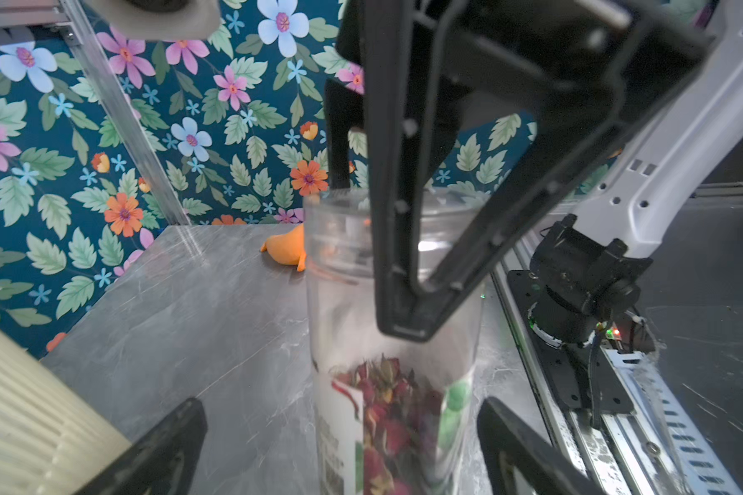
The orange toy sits 0.518 m from the camera.
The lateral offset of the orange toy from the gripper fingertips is 0.117 m left.
